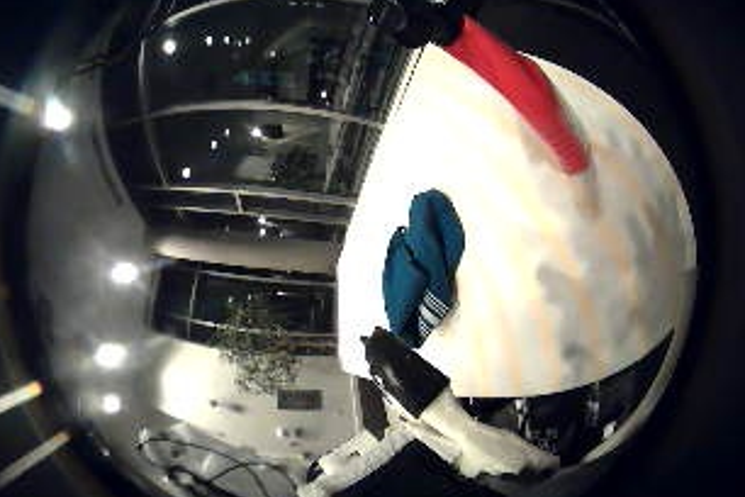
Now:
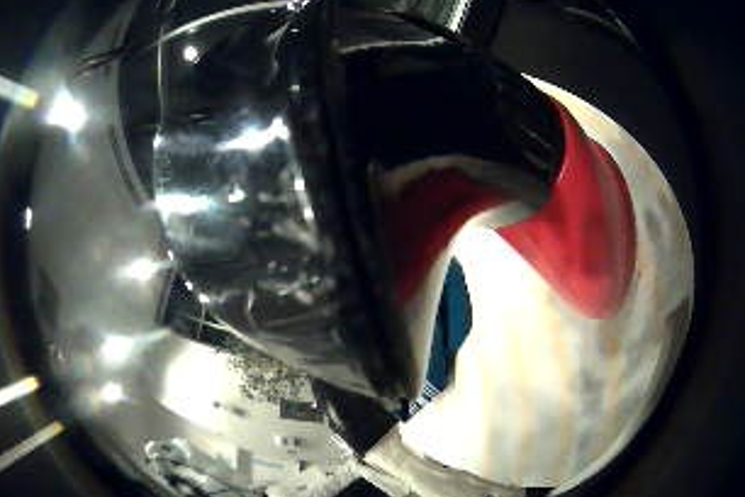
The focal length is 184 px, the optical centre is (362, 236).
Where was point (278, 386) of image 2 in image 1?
[274, 375]
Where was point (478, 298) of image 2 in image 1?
[467, 217]
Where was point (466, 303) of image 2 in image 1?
[457, 224]
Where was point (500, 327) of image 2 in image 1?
[491, 233]
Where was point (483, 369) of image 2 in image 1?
[484, 276]
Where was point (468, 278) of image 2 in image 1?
[456, 205]
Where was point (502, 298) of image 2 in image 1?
[488, 208]
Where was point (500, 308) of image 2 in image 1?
[488, 217]
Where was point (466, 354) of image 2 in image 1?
[465, 270]
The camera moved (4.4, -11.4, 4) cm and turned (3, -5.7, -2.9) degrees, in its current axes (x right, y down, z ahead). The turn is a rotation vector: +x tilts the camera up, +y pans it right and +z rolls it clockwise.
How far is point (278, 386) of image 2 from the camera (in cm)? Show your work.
Match in image 1: (274, 375)
Lens distortion: too large to triangulate
Depth by eye ≈ 180.6 cm
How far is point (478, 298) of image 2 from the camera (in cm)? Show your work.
Match in image 1: (467, 217)
Lens distortion: too large to triangulate
Depth by eye ≈ 27.1 cm
